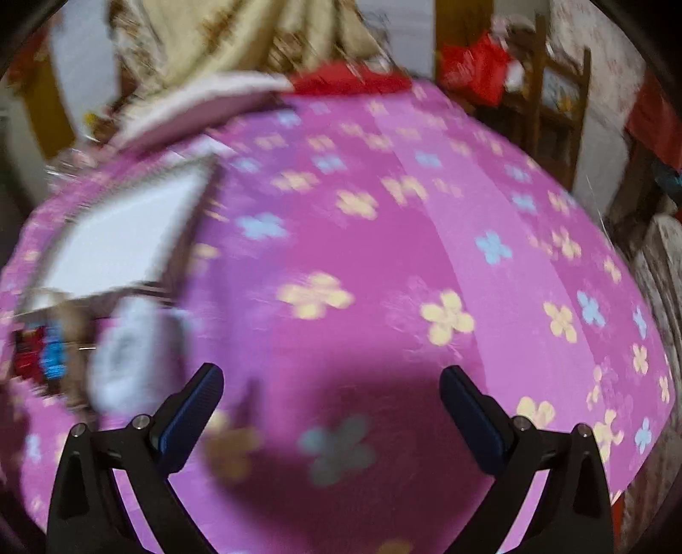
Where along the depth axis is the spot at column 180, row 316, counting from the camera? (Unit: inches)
around 6.9 inches

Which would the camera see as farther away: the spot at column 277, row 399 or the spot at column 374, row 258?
the spot at column 374, row 258

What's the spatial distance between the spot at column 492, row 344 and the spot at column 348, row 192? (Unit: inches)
around 7.5 inches

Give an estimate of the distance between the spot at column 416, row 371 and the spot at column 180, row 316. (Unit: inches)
around 6.7 inches

